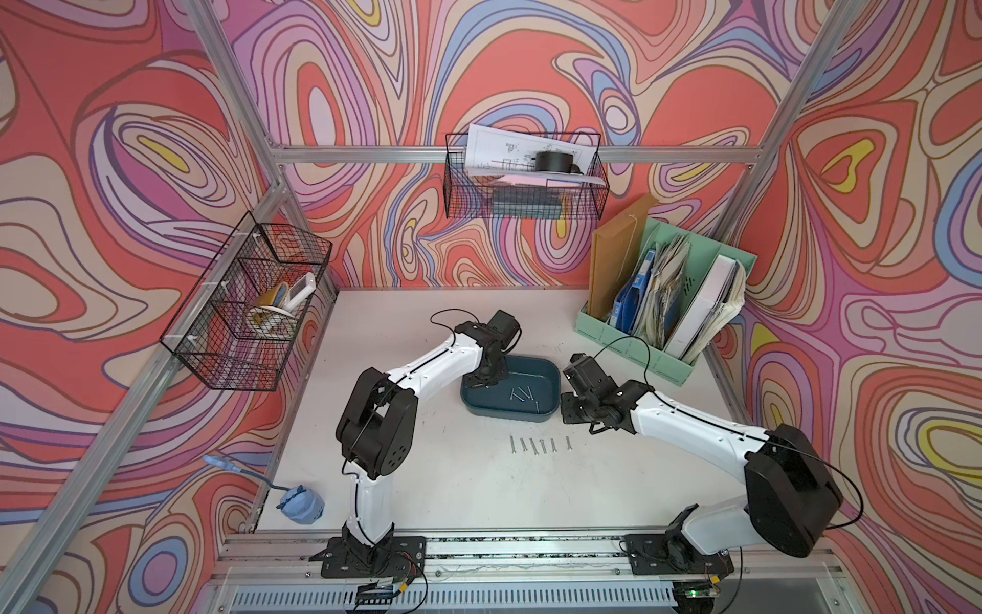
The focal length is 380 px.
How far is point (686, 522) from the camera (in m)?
0.643
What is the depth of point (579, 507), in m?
0.823
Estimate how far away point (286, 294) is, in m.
0.775
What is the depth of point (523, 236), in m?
1.132
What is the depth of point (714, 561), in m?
0.742
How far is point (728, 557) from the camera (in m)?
0.745
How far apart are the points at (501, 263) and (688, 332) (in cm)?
57.5
